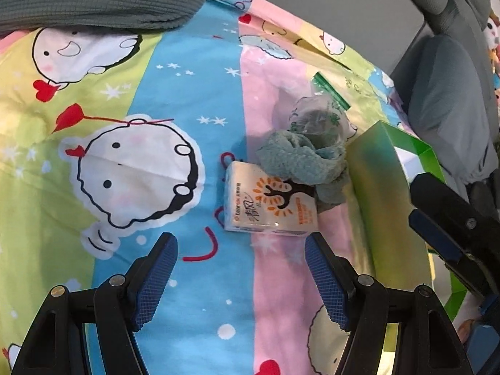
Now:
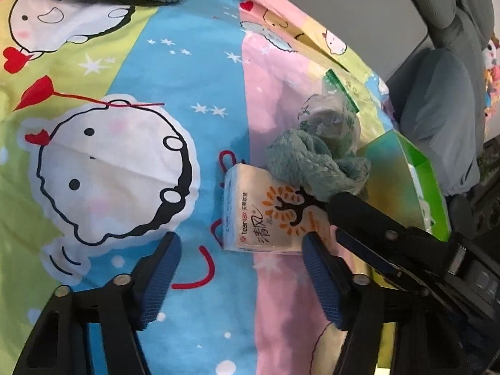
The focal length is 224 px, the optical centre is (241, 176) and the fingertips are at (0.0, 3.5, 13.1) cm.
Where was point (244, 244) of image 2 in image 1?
[238, 223]
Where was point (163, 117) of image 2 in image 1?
[173, 130]
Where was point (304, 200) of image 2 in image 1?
[291, 188]
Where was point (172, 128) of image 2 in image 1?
[181, 138]
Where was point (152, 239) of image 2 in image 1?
[167, 221]
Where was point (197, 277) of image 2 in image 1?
[203, 252]
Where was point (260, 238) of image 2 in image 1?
[251, 218]
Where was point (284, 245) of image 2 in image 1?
[272, 224]
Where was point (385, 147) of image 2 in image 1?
[374, 138]
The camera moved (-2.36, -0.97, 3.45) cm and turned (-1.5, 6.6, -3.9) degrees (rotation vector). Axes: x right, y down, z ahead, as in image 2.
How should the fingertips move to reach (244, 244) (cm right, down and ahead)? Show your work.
Match in image 1: (238, 223)
Lens distortion: small
Corrected for the turn = (238, 223) rotated by (1.5, -6.6, 3.9) degrees = (209, 216)
Parallax in x = 209 - 244 = -35 px
Pixels from centre = 209 - 241 = -32 px
Depth = (focal length * move right - pixels from centre * move ahead) / parallax = (224 * (-2.36) - (-32) * 3.45) / (-35) = (-528.64 - (-110.4)) / (-35) = -418.24 / (-35) = 11.9 cm
Right of the camera: about 0.2 cm
Down from the camera: about 3.8 cm
From the fingertips = (right, down, depth) - fingertips = (0.2, 3.8, 11.9) - (0.0, 3.5, 13.1) = (0.2, 0.3, -1.2) cm
Between the fingers? yes
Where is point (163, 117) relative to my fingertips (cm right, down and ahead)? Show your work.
Match in image 1: (173, 130)
Lens distortion: too large to triangulate
Depth by eye: about 14.9 cm
Right of the camera: about -5.6 cm
Down from the camera: about -4.2 cm
From the fingertips = (right, down, depth) - fingertips = (-5.6, -4.2, 14.9) - (0.0, 3.5, 13.1) = (-5.6, -7.7, 1.8) cm
Between the fingers? no
